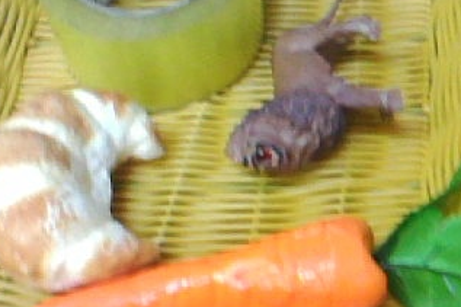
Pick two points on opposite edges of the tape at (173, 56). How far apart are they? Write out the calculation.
Actual span ≈ 10.3 cm
Opposite edges: (50, 18), (262, 18)
Span in pixels = 262 − 50 = 212 px
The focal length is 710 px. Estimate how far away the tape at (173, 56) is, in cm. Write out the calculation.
Depth = focal length × actual span ÷ span in pixels = 710 × 10.3 ÷ 212 = 34.5 cm
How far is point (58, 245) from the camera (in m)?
0.279
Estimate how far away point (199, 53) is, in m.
0.337
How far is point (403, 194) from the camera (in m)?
0.328
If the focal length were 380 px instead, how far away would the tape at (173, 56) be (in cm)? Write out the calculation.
Depth = focal length × actual span ÷ span in pixels = 380 × 10.3 ÷ 212 = 18.5 cm
